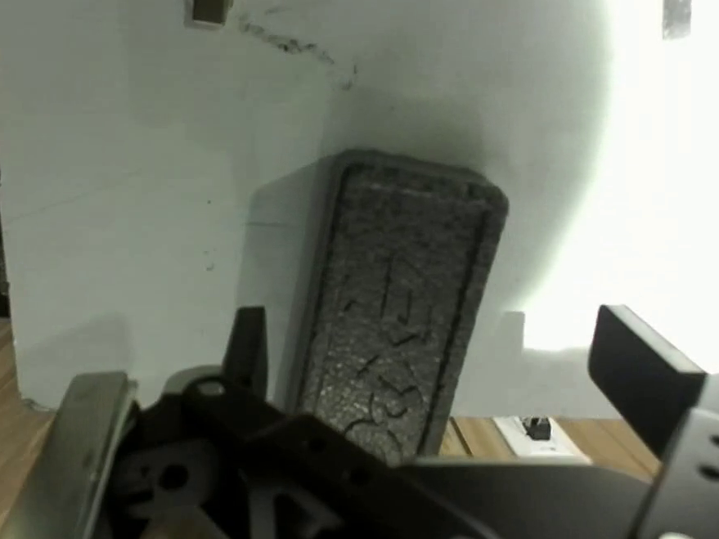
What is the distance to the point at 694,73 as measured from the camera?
0.690 ft

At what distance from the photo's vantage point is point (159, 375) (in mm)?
218

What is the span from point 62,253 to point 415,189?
12.4 cm

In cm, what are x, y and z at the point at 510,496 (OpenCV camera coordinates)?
(2.2, 3.4, 9.1)

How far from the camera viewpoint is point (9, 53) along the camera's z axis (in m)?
0.188

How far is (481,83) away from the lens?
0.669 feet

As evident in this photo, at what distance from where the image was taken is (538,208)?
21.6 centimetres

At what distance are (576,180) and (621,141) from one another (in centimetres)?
2.0

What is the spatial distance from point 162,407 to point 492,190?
123 mm

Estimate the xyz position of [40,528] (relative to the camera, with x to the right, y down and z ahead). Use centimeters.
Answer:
(-4.2, 3.4, 7.7)

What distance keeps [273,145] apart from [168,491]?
0.124 m

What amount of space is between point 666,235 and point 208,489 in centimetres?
18.5

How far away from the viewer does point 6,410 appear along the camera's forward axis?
76.0 centimetres

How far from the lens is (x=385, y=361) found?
0.660 feet

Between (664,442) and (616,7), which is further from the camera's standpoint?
(616,7)

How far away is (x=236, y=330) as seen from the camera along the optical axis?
13.5 cm

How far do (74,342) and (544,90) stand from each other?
0.187 meters

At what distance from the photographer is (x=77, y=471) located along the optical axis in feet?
0.286

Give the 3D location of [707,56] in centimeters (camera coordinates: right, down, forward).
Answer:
(11.7, -7.2, 20.9)

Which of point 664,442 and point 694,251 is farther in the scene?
point 694,251
